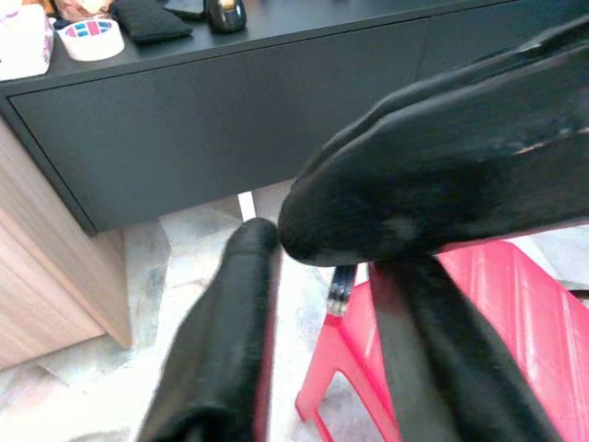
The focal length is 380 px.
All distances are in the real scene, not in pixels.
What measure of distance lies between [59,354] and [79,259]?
0.303 m

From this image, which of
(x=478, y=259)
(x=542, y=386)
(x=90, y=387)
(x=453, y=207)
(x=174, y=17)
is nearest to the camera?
(x=453, y=207)

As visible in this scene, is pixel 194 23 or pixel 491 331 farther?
pixel 194 23

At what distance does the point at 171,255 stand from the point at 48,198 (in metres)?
0.413

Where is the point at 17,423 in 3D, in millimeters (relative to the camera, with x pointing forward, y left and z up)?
(772, 589, -425)

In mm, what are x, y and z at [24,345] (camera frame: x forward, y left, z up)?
(720, 536, -247)

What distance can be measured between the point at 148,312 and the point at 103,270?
16.9cm

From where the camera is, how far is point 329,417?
75.0cm

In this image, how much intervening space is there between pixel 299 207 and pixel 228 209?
43.62 inches

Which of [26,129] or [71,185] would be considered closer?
[26,129]

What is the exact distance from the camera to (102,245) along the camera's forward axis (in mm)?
877

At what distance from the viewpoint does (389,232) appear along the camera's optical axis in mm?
67

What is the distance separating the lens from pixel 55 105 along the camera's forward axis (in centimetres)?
61.2

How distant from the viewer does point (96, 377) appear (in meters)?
0.829

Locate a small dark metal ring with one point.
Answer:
(341, 288)

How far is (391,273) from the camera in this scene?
73mm

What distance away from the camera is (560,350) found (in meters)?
0.387

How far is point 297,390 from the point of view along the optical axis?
2.584 feet
